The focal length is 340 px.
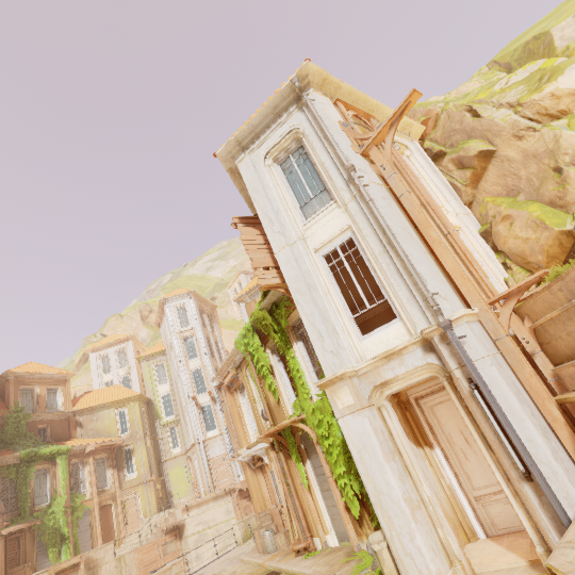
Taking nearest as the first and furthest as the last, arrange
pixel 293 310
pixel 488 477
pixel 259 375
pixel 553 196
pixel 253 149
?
pixel 488 477, pixel 553 196, pixel 253 149, pixel 293 310, pixel 259 375

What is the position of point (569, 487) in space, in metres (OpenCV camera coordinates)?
(4.51, 3.21, 5.59)

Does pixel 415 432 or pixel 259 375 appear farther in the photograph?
pixel 259 375

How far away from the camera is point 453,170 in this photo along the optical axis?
12919 mm

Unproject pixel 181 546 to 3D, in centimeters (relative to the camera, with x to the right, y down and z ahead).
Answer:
(-864, 2108, 2659)

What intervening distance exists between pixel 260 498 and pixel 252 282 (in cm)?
1195

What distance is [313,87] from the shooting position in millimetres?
10596

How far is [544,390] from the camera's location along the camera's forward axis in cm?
634

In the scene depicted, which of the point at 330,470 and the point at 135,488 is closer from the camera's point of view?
the point at 330,470

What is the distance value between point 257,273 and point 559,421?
8719 mm

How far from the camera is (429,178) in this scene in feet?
42.0

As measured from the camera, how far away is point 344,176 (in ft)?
30.3

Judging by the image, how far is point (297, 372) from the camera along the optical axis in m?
13.1

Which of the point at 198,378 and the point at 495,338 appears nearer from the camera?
the point at 495,338

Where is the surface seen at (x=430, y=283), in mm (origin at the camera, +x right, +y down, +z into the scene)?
(3067, -73, 7510)

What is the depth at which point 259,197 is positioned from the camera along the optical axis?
425 inches

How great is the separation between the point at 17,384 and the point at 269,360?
29.0 meters

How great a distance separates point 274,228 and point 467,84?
1231 cm

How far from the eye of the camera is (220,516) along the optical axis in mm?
27317

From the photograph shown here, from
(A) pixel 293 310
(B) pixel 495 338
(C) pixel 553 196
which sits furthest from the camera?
(A) pixel 293 310

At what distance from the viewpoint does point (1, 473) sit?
24.0 m

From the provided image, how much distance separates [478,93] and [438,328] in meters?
10.3

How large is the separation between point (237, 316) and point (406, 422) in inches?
2339
